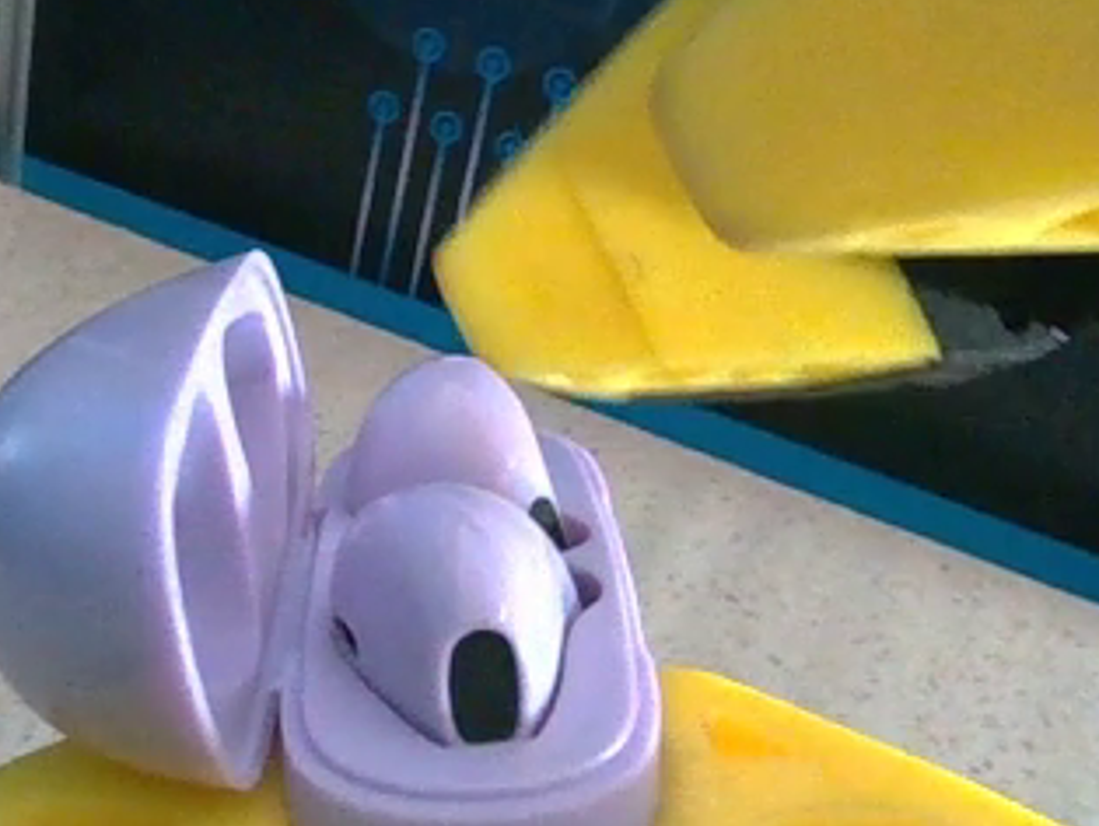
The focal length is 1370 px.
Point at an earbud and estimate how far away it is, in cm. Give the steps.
Pixel: (446, 586)
Endpoints: (418, 729), (478, 488)
Apparent span = √((478 - 418)² + (729 - 488)²) = 248 px
Physical span ≈ 1.3 cm
Depth = focal length × physical span / apparent span = 1370 × 1.3 / 248 = 7.2 cm
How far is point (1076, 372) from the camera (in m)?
0.601
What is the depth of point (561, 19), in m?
0.664
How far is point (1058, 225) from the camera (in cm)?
10.5
